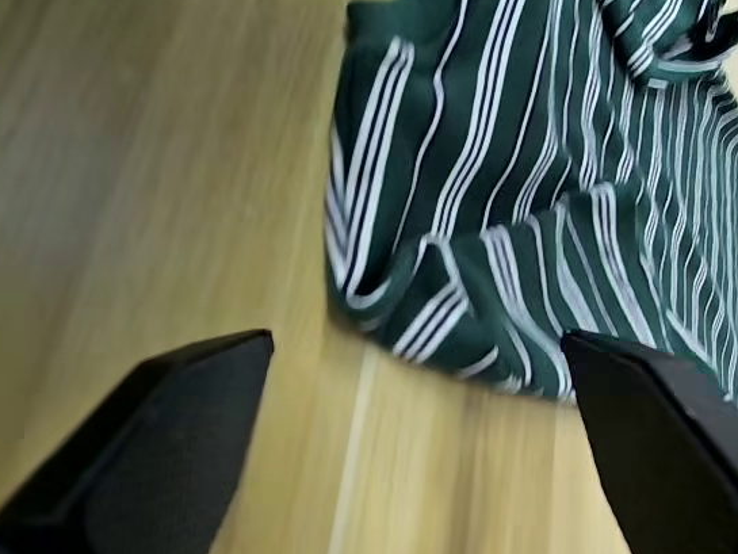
I want to know how far the point at (54, 392) is from the camera. Answer in millimeters. 101 mm
I want to know how far the point at (245, 356) is from the camera. Answer in millimeters. 87 mm
I want to know how far the point at (125, 73) is from the camera. Answer in millimeters. 121 mm
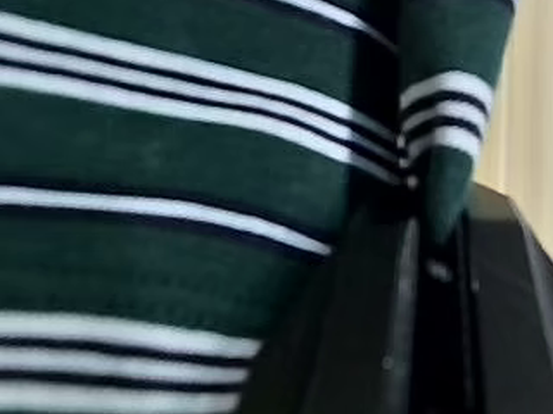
I want to know how far the point at (222, 97) is from the camera. Answer in millimeters. 84 mm
I want to know how far the point at (71, 6) is from the camera. Answer in millimeters. 78 mm
I want to know how far the point at (168, 87) is from the camera. Answer in millimeters. 81 mm
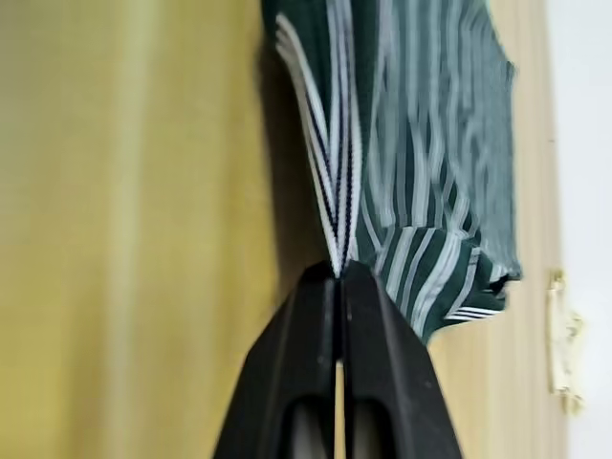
I want to know how far the point at (255, 398) is from the camera. Answer in millimeters. 57 mm
I want to know how far the point at (549, 337) is from the camera. Answer in millimeters. 522 mm
I want to know how far the point at (558, 371) is from the camera. Answer in millimeters. 543 mm
